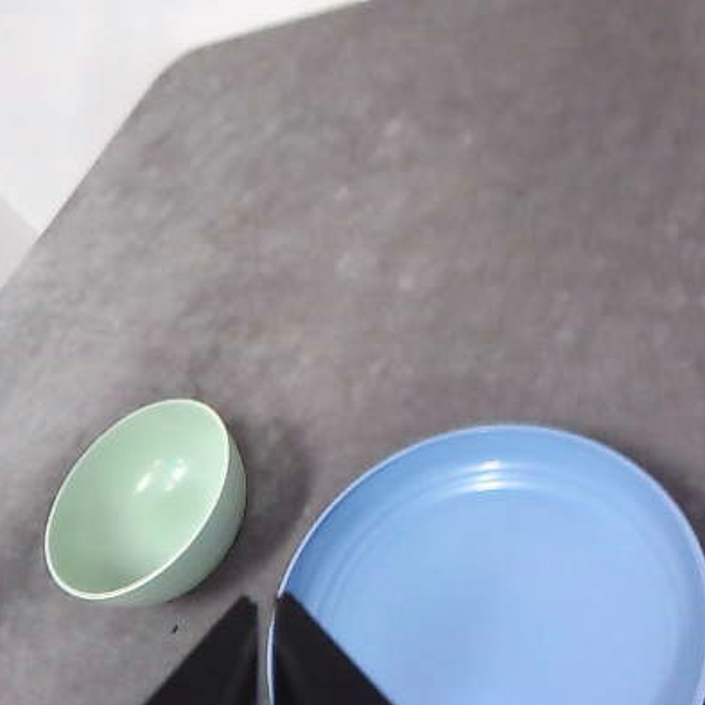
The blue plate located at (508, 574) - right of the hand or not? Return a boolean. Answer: True
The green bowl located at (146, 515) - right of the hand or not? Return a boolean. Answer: False
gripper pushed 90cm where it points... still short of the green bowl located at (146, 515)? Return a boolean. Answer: False
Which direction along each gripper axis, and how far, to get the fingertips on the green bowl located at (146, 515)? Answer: 7.8cm left, then 17.8cm down, then 37.9cm forward.
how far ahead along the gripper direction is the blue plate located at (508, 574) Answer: About 22.7cm.
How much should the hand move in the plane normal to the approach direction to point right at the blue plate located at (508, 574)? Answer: 11.6cm right, then 13.1cm down.
